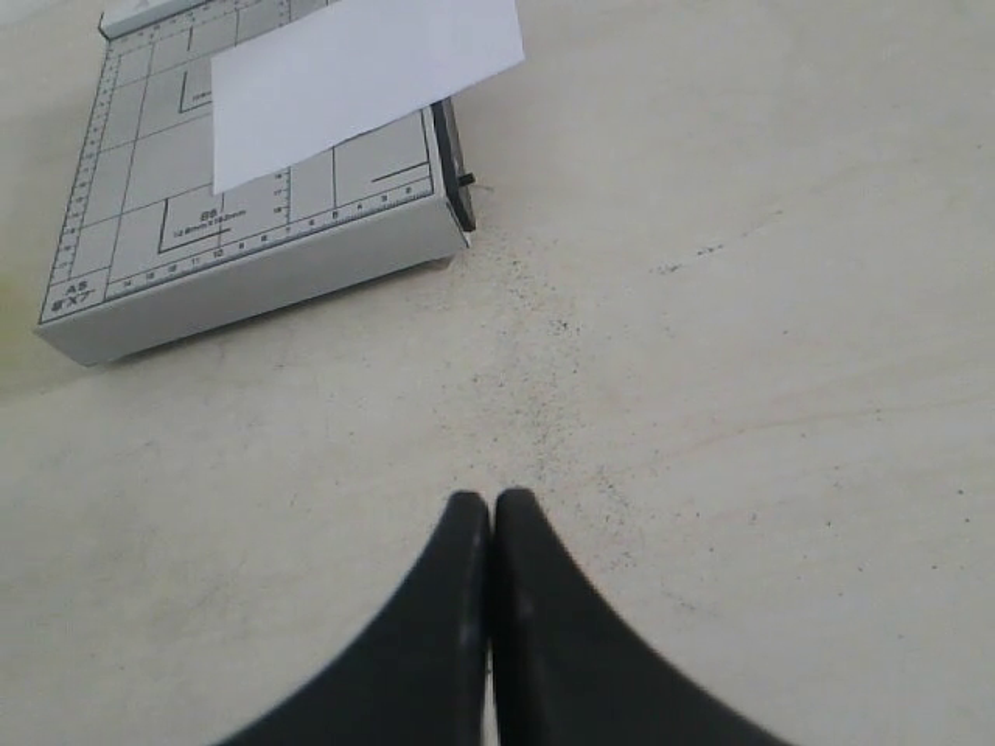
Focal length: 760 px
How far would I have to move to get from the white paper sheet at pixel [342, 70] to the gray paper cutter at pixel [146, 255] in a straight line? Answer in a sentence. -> The direct distance between the white paper sheet at pixel [342, 70] and the gray paper cutter at pixel [146, 255] works out to 118 mm.
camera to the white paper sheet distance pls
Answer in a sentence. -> The white paper sheet lies at roughly 346 mm from the camera.
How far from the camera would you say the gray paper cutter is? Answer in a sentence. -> The distance between the lens and the gray paper cutter is 314 mm.
